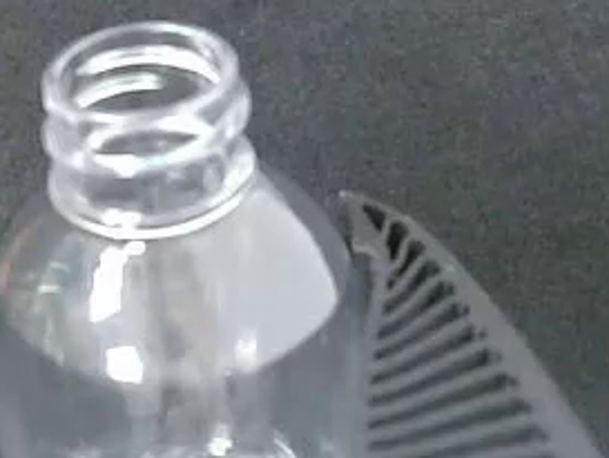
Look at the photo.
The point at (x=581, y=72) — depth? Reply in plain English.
Along the camera's viewing axis, the point at (x=581, y=72) is 249 millimeters out.

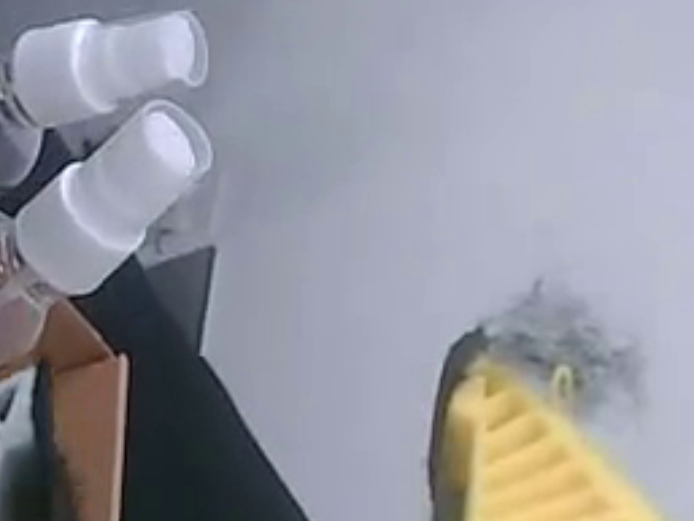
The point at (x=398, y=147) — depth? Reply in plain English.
Along the camera's viewing axis, the point at (x=398, y=147) is 1558 millimeters out.

